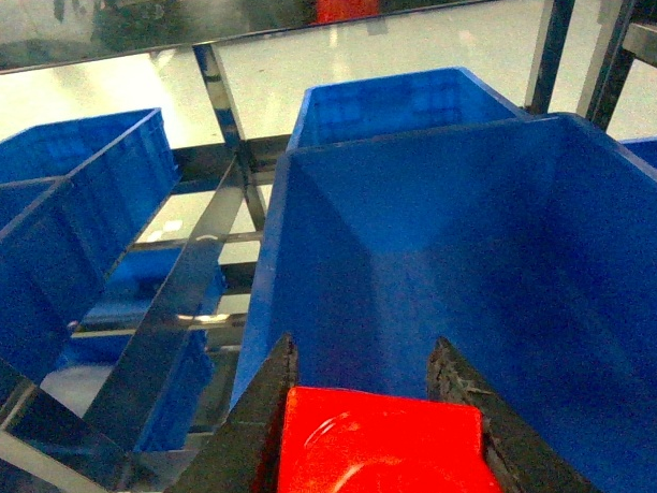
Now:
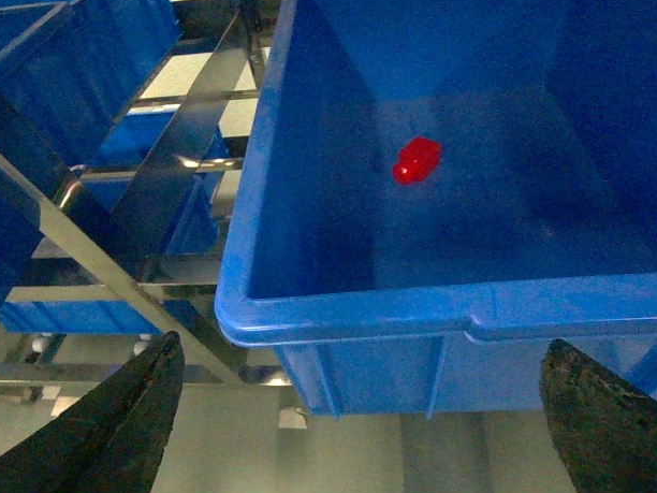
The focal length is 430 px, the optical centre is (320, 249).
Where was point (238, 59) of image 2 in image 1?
[235, 199]
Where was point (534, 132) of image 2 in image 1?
[536, 289]
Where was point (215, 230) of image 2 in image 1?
[210, 367]
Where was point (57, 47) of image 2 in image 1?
[52, 220]
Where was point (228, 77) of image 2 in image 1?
[225, 218]
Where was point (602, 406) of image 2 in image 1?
on the gripper
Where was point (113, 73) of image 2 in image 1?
[108, 228]
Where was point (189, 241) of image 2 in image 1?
[181, 386]
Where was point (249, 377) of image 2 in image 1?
out of view
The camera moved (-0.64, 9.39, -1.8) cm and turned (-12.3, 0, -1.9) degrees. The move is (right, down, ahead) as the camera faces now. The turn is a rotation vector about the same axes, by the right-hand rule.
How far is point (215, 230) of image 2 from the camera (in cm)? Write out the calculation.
In image 1: (210, 367)
Lens distortion: small
Corrected for the turn = (210, 367) rotated by (12.3, 0, 1.9) degrees = (211, 268)
Disparity in y = 268 - 230 = 38 px
Pixels from centre = 268 - 249 = 19 px
Depth = (focal length × move down - pixels from centre × move ahead) / disparity = (430 × 9.39 - 19 × (-1.8)) / 38 = (4037.7 - (-34.2)) / 38 = 4071.9 / 38 = 107.2 cm
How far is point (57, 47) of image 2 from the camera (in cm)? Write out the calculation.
In image 1: (52, 220)
Lens distortion: small
Corrected for the turn = (52, 220) rotated by (12.3, 0, 1.9) degrees = (44, 115)
Disparity in y = 115 - 47 = 68 px
Pixels from centre = 115 - 249 = -134 px
Depth = (focal length × move down - pixels from centre × move ahead) / disparity = (430 × 9.39 - (-134) × (-1.8)) / 68 = (4037.7 - 241.2) / 68 = 3796.5 / 68 = 55.8 cm
